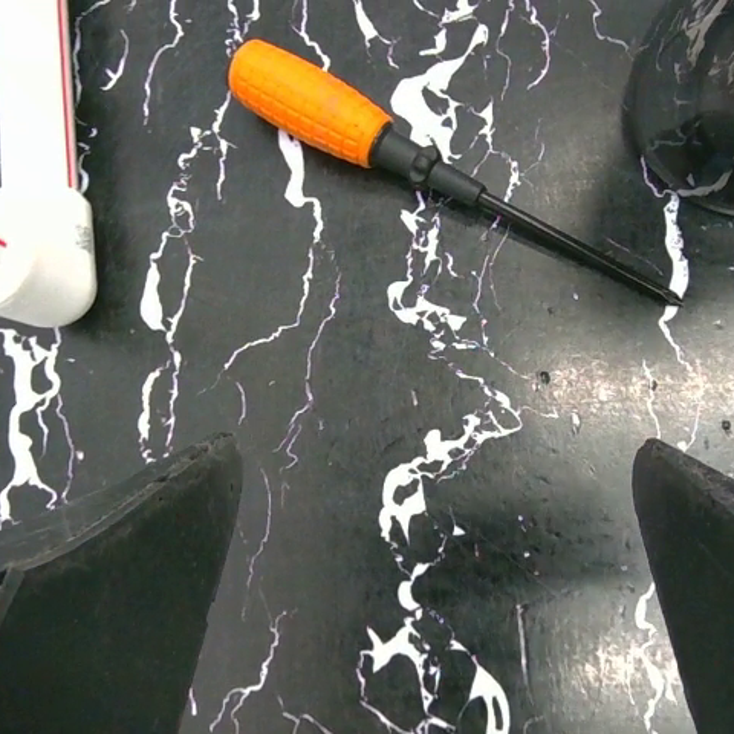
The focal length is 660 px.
Project the fingertip-to-orange screwdriver at [306, 103] vector onto the approach axis: how long is it?
=> roughly 14.3cm
How far should you strafe to line up with the orange screwdriver at [306, 103]?
=> 4.7cm to the left
